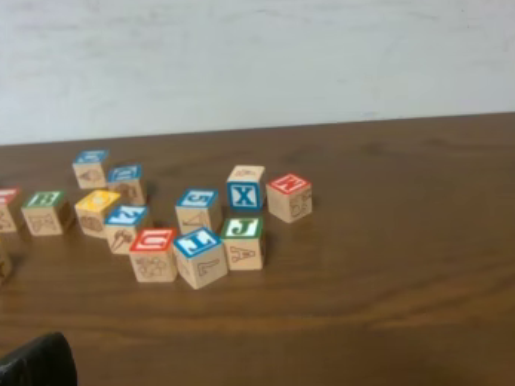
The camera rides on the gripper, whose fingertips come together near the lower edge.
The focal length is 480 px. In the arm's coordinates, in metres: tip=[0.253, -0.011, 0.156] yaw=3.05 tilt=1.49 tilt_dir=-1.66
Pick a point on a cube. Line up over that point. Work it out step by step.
Cube: pixel (150, 251)
Spot straight below the gripper: below the picture
Error right in the picture ≈ -0.127 m
Error up in the picture ≈ 0.227 m
Picture right, in the arm's axes = (cos(yaw), sin(yaw)) = (cos(3.05), sin(3.05)) = (-0.996, 0.091)
Picture up, in the arm's axes = (-sin(yaw), cos(yaw)) = (-0.091, -0.996)
Move = error right × picture right + error up × picture up = -0.127 × (-0.996, 0.091) + 0.227 × (-0.091, -0.996) = (0.106, -0.238) m
New position = tip + move = (0.253, -0.011) + (0.106, -0.238) = (0.359, -0.249) m
Distance to move = √(0.106² + (-0.238)²) = 0.261 m
Lined up to begin with (within 0.02 m)? 0.261 ≥ 0.02, so no
